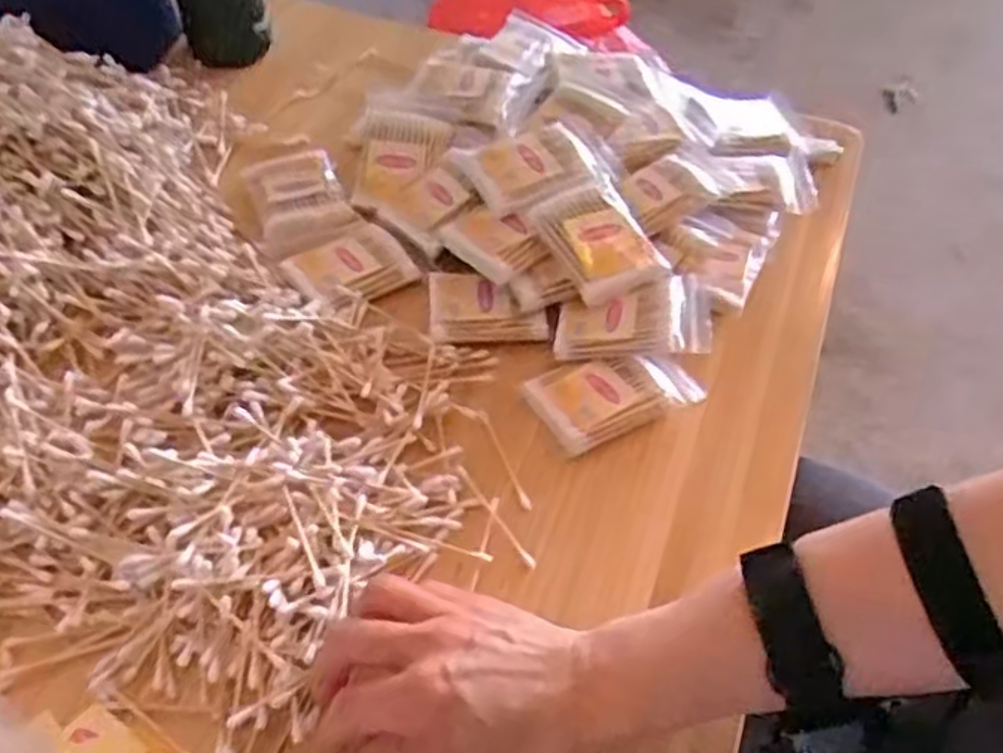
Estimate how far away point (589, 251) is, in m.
0.567
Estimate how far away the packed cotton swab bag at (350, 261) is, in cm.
59.8
